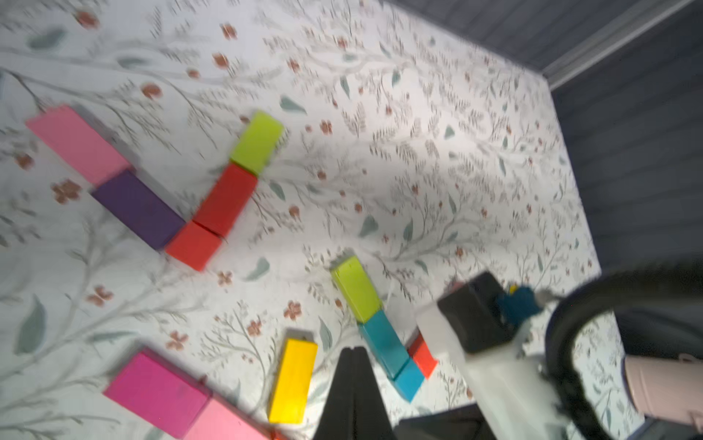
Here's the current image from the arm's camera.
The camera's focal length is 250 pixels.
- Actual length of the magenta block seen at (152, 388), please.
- Around 6 cm long.
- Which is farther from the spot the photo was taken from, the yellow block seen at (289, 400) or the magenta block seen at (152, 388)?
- I think the yellow block.
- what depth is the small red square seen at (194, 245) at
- That's 20 cm.
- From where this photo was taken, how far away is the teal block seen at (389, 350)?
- About 26 cm from the camera.
